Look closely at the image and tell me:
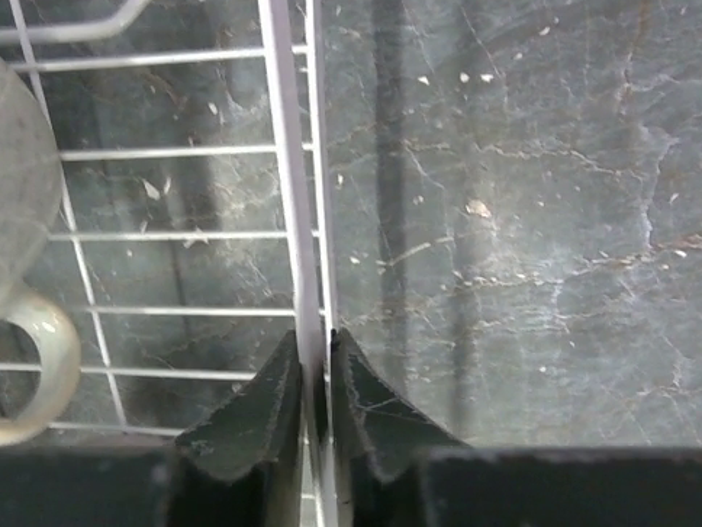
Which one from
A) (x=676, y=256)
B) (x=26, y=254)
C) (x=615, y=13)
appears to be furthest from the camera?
(x=676, y=256)

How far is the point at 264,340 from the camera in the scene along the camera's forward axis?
0.243 meters

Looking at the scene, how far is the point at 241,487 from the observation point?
42 millimetres

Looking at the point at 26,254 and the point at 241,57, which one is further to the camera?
the point at 241,57

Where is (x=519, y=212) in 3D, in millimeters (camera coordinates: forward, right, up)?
(212, 62, 18)

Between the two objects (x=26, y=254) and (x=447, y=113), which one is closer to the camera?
(x=26, y=254)

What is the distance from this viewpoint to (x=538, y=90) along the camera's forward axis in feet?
0.642

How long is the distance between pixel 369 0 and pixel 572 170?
91mm

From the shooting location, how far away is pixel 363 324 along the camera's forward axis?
235 mm

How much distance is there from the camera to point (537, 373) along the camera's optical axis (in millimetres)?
236

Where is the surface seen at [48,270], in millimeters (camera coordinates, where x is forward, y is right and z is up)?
(240, -132, -3)

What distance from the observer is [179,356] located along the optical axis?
0.250 m

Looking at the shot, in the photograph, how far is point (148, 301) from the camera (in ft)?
0.790

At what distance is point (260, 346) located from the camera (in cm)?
24.4

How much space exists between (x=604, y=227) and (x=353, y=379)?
14.3 cm

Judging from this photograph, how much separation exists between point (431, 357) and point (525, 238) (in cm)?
6.2

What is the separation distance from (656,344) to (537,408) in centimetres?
5.3

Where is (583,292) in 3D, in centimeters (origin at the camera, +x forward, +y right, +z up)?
(22.1, 8.9, -1.1)

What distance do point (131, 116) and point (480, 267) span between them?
0.476ft

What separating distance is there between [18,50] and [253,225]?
4.24 inches

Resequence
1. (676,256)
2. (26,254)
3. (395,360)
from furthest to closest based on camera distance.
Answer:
(395,360) → (676,256) → (26,254)

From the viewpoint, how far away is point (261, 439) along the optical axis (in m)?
0.079

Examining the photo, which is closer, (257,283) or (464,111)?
(464,111)
